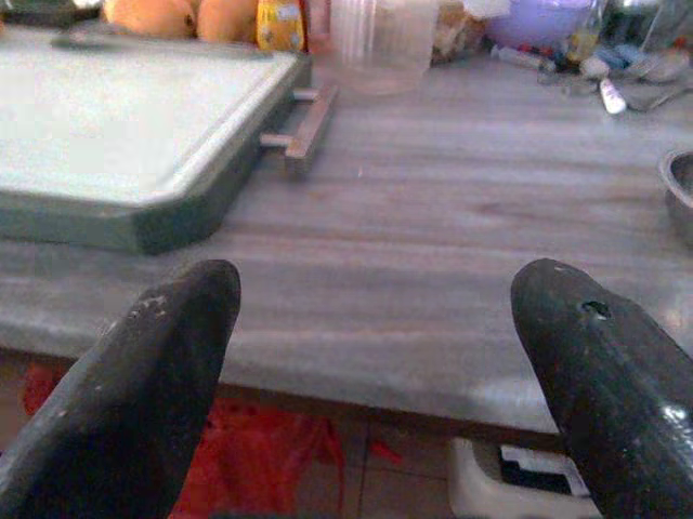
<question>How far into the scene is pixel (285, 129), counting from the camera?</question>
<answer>0.290 meters</answer>
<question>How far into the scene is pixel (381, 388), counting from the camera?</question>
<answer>0.151 meters</answer>
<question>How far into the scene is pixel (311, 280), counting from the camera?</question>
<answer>0.180 meters</answer>
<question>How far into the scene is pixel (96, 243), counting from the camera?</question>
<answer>0.184 meters</answer>
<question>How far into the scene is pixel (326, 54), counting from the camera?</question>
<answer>0.402 meters</answer>
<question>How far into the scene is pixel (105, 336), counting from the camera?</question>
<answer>0.068 meters</answer>
